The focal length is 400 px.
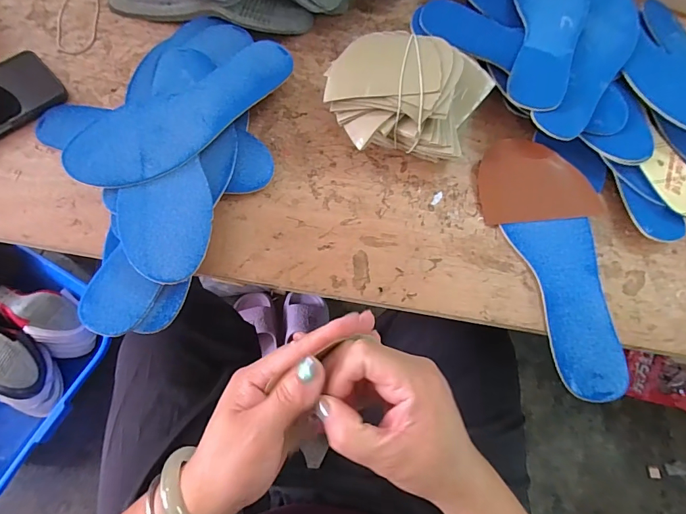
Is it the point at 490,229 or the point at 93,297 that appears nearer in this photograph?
the point at 93,297

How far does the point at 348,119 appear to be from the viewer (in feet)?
1.290

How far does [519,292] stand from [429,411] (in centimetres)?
21.0

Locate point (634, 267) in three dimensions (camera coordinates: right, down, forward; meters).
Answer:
(0.289, 0.010, 0.425)

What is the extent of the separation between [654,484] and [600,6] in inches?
43.82

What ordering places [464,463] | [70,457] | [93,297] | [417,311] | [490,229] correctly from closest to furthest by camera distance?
[464,463]
[93,297]
[417,311]
[490,229]
[70,457]

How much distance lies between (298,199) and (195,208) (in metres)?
0.103

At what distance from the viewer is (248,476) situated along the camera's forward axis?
0.767ft

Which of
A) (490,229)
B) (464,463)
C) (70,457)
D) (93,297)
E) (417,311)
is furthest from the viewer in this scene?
(70,457)

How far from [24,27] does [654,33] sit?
741mm

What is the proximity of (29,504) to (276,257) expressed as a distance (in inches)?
38.93

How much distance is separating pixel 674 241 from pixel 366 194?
31.5 centimetres

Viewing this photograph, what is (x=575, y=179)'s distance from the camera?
0.420 m

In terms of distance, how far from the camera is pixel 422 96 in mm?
384

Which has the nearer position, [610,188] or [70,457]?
[610,188]

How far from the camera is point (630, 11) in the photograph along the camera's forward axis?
49.2 cm

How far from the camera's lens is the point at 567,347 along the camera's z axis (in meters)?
0.376

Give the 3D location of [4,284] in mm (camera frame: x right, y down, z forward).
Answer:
(-783, 63, 864)

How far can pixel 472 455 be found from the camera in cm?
25.5

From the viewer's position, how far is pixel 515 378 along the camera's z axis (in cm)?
55.2

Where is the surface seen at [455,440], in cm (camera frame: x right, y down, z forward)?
(6.6, 10.9, 24.3)

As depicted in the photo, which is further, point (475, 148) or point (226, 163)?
point (475, 148)

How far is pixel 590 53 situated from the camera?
0.454 m
